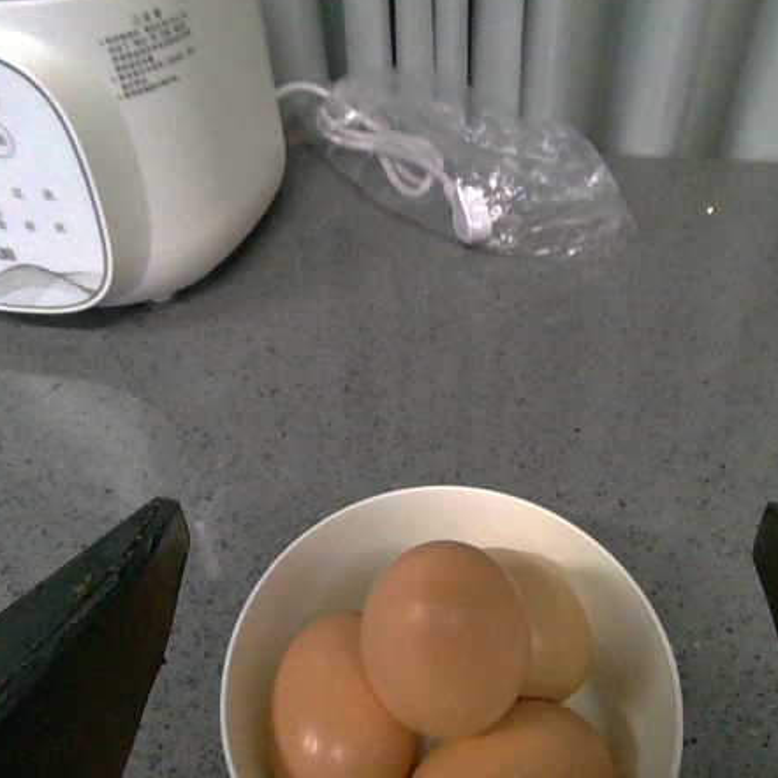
Moving the white bowl at (324, 574) horizontally to reach the egg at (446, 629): right or left?
A. right
B. left
A. right

Given a maximum jaw aperture of 20 mm, is the egg too wide to be grasped between the jaws?
A. Yes
B. No
A. Yes

